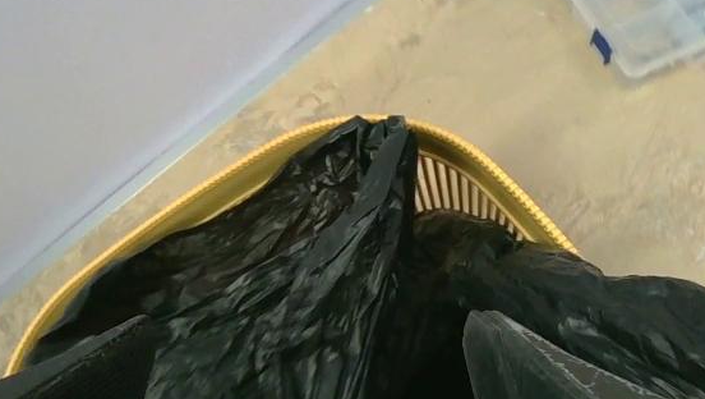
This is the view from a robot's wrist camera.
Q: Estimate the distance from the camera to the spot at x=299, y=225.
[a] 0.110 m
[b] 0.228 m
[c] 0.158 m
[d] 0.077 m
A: [b] 0.228 m
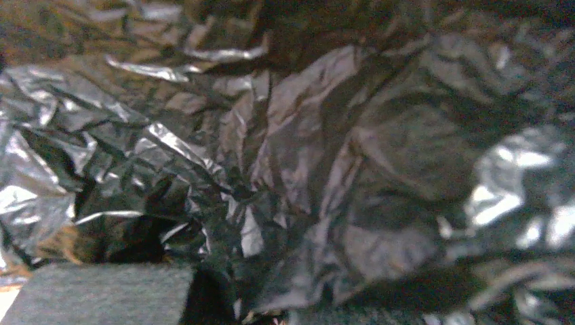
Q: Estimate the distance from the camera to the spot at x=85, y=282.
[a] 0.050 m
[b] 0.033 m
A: [b] 0.033 m
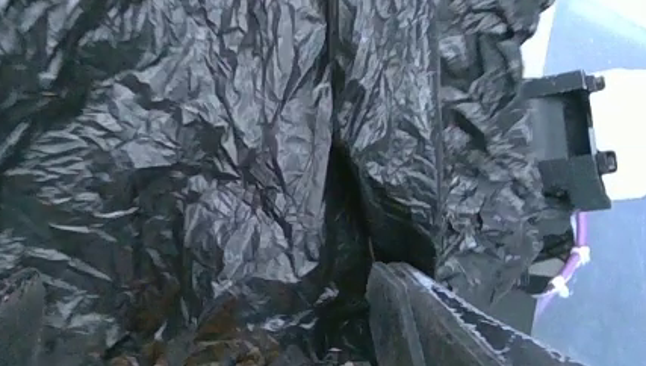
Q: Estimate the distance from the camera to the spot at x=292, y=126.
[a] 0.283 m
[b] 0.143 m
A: [b] 0.143 m
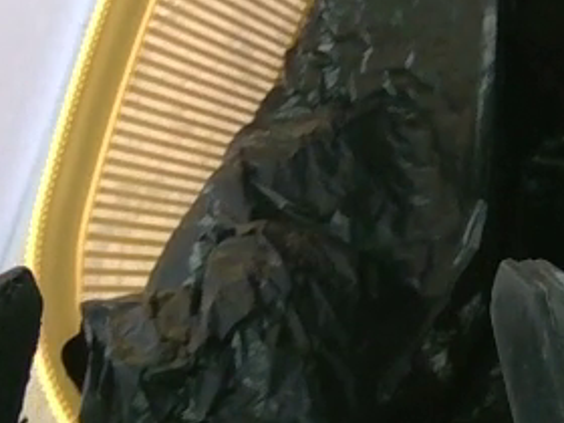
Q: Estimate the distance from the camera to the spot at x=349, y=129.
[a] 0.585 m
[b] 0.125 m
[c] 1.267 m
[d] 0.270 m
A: [d] 0.270 m
